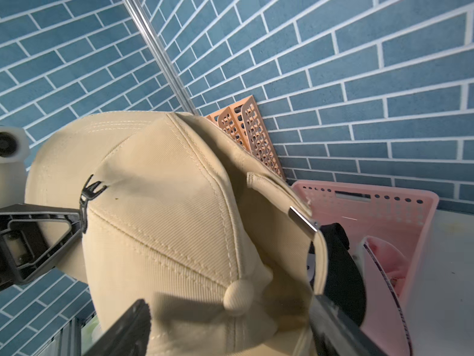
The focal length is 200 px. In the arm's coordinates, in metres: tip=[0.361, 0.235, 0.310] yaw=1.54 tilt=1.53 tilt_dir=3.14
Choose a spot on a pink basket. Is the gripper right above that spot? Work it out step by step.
Pink basket: pixel (390, 213)
Going straight down, the gripper lands at: (226, 304)
Gap right in the picture ≈ 0.221 m
Gap up in the picture ≈ 0.264 m
Picture right, in the arm's axes = (cos(yaw), sin(yaw)) = (cos(1.54), sin(1.54)) = (0.031, 1.000)
Picture up, in the arm's axes = (-sin(yaw), cos(yaw)) = (-1.000, 0.031)
Move = gap right × picture right + gap up × picture up = 0.221 × (0.031, 1.000) + 0.264 × (-1.000, 0.031) = (-0.257, 0.229) m
Target = tip + move = (0.361, 0.235) + (-0.257, 0.229) = (0.104, 0.464) m
Length of the move = √((-0.257)² + 0.229²) = 0.344 m
Lined up (within 0.02 m)? 0.344 ≥ 0.02, so no
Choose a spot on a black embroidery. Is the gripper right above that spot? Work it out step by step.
Black embroidery: pixel (90, 194)
Going straight down, the gripper lands at: (226, 304)
Gap right in the picture ≈ -0.074 m
Gap up in the picture ≈ 0.057 m
Picture right, in the arm's axes = (cos(yaw), sin(yaw)) = (cos(1.54), sin(1.54)) = (0.031, 1.000)
Picture up, in the arm's axes = (-sin(yaw), cos(yaw)) = (-1.000, 0.031)
Move = gap right × picture right + gap up × picture up = -0.074 × (0.031, 1.000) + 0.057 × (-1.000, 0.031) = (-0.059, -0.072) m
Target = tip + move = (0.361, 0.235) + (-0.059, -0.072) = (0.302, 0.163) m
Length of the move = √((-0.059)² + (-0.072)²) = 0.093 m
Lined up (within 0.02 m)? 0.093 ≥ 0.02, so no
